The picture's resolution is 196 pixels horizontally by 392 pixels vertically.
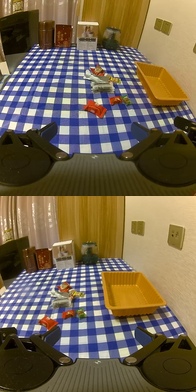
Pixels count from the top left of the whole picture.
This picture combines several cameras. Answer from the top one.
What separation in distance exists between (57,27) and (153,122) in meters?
0.728

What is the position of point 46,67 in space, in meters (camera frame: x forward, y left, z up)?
(0.494, 0.252, 0.148)

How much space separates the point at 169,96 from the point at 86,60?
47.9cm

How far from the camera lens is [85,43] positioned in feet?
2.173

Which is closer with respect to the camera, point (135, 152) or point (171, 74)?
point (135, 152)

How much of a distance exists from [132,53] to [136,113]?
22.39 inches

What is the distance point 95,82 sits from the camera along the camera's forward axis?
1.527 feet

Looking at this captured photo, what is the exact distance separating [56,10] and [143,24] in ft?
3.906

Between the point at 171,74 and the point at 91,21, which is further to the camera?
the point at 91,21

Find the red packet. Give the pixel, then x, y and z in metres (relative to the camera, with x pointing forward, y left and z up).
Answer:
(95, 108), at (0.341, 0.008, -0.033)

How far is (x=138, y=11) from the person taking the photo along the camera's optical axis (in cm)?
64.4

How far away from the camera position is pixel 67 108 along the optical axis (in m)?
0.347

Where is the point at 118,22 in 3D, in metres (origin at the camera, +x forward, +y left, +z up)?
(0.701, -0.156, 0.569)

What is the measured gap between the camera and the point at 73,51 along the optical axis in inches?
26.19

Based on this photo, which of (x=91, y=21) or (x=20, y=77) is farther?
(x=91, y=21)

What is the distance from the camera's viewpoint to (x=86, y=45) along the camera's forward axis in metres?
0.672

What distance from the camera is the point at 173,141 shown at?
2.62 inches

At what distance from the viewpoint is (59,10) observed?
1.131 metres
